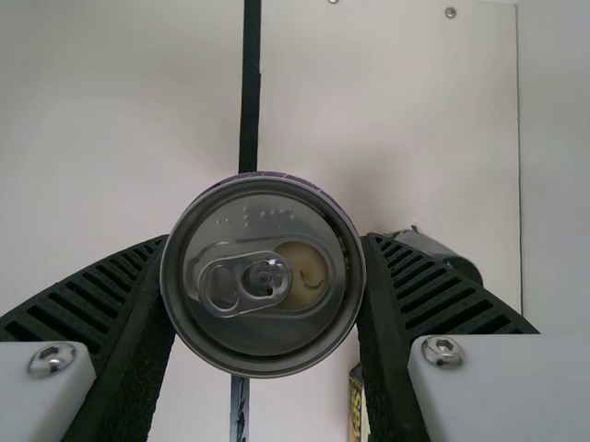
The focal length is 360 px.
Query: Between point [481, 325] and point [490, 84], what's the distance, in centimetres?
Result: around 43.3 cm
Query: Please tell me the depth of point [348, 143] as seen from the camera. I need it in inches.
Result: around 15.3 in
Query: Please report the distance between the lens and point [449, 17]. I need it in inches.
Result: around 16.4 in
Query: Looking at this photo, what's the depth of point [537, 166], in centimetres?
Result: around 39.3 cm
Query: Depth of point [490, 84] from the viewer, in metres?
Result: around 0.418 m
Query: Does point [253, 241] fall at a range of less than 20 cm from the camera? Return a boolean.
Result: true
